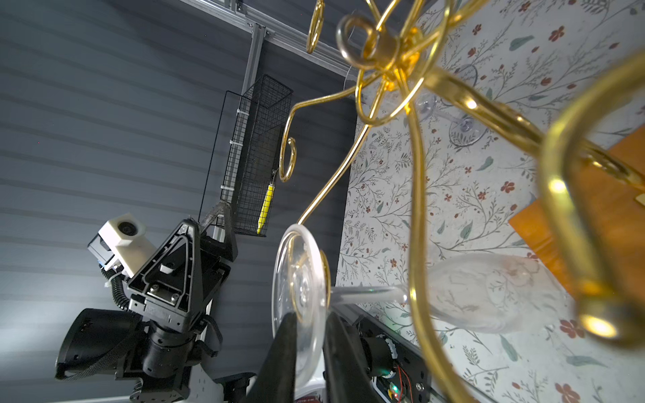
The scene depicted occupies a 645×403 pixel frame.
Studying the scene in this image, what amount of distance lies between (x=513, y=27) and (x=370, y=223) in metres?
0.437

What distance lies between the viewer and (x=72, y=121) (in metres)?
0.543

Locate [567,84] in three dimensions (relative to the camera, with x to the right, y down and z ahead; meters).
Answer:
(0.327, -0.133, 0.287)

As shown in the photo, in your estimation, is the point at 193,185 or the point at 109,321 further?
the point at 193,185

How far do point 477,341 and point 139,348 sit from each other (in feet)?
1.484

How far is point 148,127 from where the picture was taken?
60.0 centimetres

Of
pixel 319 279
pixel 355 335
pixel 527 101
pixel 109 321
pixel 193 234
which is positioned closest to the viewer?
pixel 319 279

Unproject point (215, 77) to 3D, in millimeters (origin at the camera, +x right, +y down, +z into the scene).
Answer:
(-280, -329, 668)

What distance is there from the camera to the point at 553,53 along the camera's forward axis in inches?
12.09

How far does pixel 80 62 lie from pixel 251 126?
422 mm

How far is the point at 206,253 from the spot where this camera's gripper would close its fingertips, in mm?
248

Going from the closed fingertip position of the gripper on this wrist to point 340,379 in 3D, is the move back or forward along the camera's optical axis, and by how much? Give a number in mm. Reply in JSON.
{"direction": "back", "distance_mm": 31}

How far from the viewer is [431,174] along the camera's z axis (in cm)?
45.6

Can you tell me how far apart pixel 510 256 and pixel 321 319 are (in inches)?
13.04

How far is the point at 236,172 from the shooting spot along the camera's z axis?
65.5 centimetres

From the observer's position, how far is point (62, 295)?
52.2 centimetres

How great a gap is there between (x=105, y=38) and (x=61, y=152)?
0.964 ft

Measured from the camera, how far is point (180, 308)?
0.693 ft

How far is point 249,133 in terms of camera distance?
2.219 feet

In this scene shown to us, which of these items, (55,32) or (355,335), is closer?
(355,335)

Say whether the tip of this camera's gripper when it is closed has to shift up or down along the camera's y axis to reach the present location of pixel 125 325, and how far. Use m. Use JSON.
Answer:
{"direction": "down", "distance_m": 0.088}

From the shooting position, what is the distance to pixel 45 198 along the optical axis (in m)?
0.519

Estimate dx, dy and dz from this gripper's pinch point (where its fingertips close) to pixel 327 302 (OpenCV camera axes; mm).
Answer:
(8, -8, 3)

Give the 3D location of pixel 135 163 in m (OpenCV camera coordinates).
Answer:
(-0.452, -0.081, 0.585)

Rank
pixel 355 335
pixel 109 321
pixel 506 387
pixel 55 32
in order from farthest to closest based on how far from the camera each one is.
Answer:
1. pixel 55 32
2. pixel 355 335
3. pixel 506 387
4. pixel 109 321

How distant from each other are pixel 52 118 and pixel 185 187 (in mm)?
316

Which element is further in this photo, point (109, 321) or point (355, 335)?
point (355, 335)
